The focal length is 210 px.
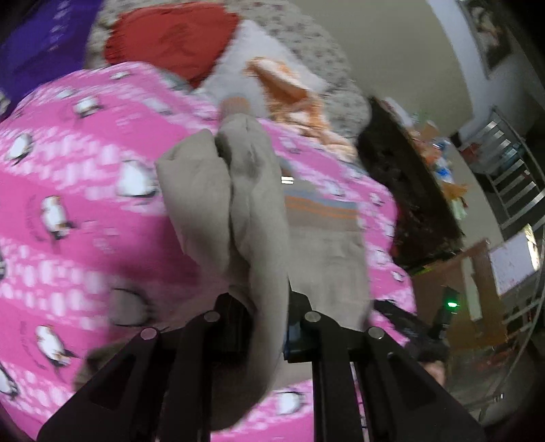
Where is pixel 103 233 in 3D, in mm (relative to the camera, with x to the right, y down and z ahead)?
(-166, 11, 173)

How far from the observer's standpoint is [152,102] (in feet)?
0.751

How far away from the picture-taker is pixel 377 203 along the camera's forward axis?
0.613 metres

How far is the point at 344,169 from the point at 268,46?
463 millimetres

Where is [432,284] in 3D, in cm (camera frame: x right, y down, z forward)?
(63.6, 23.1, 56.1)

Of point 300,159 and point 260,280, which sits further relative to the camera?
point 300,159

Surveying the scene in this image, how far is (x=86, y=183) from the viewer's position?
0.158 m

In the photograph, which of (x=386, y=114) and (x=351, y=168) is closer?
(x=351, y=168)

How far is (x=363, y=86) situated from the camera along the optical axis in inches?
37.96

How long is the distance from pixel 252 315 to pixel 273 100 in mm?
647

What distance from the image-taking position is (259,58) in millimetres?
475

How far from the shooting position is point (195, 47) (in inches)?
17.22

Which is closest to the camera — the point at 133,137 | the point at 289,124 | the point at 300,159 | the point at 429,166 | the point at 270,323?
the point at 270,323

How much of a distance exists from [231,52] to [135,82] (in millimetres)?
408

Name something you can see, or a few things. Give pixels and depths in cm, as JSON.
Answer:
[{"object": "tan garment", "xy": [252, 204], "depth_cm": 7.9}]

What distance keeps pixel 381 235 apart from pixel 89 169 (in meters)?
0.651

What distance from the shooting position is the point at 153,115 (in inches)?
8.49

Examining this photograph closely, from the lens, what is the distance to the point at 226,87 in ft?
1.755
